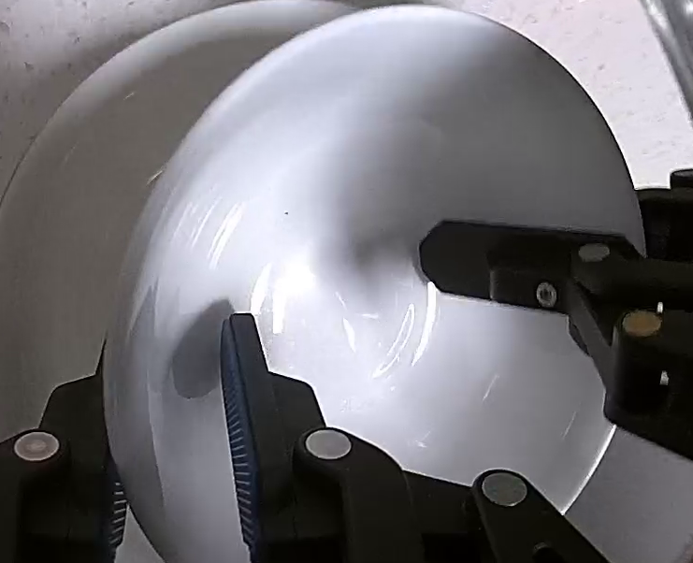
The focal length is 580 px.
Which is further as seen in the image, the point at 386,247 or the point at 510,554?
the point at 386,247

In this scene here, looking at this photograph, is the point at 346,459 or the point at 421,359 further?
the point at 421,359

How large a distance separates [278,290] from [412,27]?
70 mm

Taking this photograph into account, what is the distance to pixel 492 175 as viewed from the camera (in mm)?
152

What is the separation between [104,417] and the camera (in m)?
0.09

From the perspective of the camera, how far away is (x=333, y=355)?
152mm

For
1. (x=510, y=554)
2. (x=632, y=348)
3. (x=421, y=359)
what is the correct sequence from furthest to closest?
(x=421, y=359) > (x=632, y=348) > (x=510, y=554)

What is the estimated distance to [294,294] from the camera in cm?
14.6

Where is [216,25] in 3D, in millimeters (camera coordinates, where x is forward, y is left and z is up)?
(156, 36, 76)

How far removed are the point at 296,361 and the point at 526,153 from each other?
0.263 ft

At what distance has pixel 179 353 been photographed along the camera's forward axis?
129 mm

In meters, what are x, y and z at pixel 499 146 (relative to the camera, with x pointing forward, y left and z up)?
(0.147, -0.042, 0.034)

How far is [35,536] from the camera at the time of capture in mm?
61

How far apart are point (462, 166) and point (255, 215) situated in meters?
0.06

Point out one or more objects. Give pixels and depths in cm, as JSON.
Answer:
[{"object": "deep white plate", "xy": [368, 197], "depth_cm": 14.8}]

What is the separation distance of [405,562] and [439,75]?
104mm

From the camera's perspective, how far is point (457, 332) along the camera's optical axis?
0.17m

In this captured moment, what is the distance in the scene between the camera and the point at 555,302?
13.6 cm
